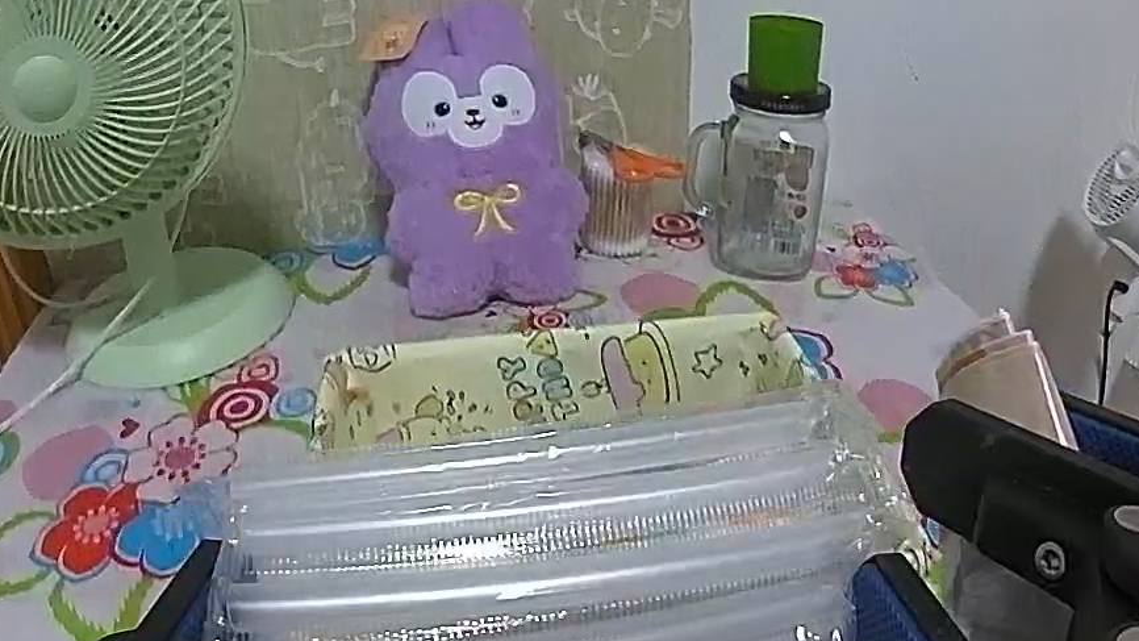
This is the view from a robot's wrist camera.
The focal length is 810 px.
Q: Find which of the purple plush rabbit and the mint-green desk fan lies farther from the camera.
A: the purple plush rabbit
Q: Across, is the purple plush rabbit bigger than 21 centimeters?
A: no
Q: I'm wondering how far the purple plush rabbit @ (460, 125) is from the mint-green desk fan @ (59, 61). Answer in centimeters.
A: 26.2 centimeters
